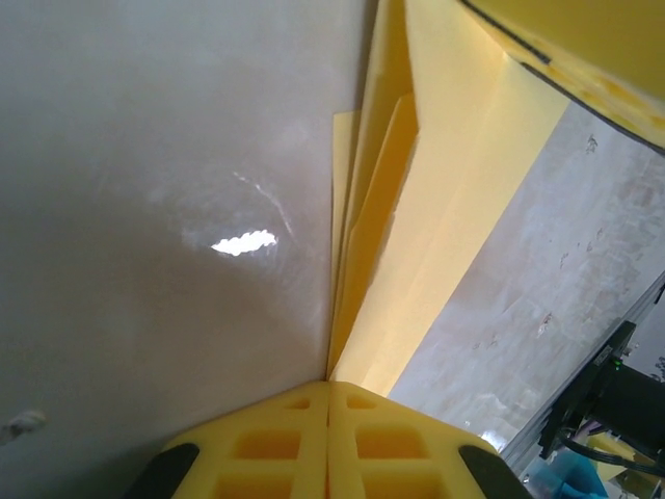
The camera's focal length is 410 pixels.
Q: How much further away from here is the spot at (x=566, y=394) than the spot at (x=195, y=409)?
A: Around 28.0 centimeters, I think.
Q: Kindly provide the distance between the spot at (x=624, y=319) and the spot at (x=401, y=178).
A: About 49.2 centimeters.
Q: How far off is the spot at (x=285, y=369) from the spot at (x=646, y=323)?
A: That's roughly 73.5 centimeters.
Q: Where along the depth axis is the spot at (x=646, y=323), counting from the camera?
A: The spot at (x=646, y=323) sits about 61.5 centimeters away.
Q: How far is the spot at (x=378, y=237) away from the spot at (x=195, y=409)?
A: Roughly 4.5 centimeters.
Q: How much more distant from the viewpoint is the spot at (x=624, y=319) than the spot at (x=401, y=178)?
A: That's about 36.7 centimeters.
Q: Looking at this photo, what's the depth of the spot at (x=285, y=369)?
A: 8.0 centimeters, roughly.
